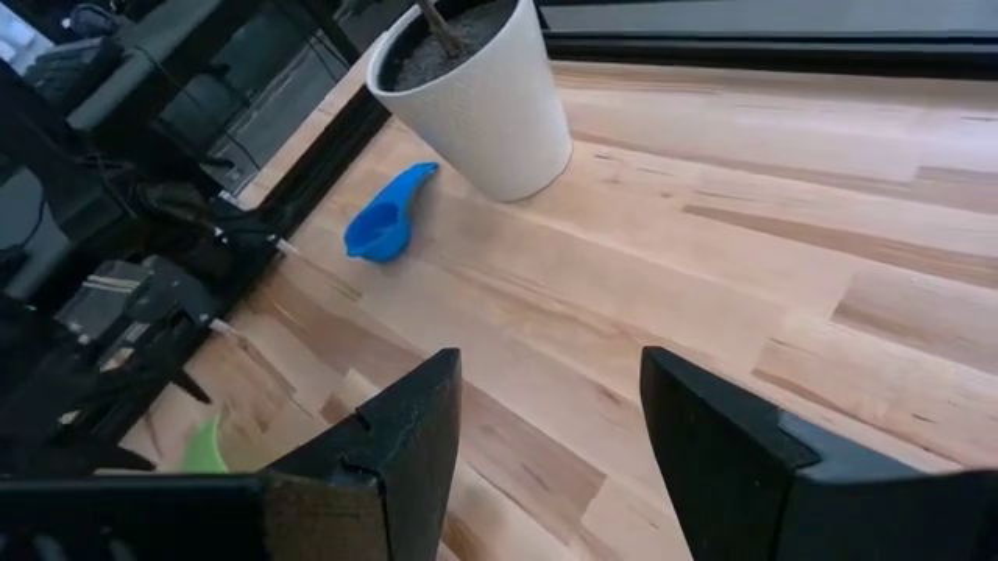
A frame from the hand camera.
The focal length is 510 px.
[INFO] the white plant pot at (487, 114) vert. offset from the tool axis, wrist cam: 41mm up
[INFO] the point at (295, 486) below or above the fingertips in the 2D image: Below
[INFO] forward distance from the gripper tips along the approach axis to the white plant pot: 269mm
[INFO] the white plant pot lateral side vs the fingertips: Left
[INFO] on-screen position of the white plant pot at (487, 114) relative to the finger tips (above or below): Above
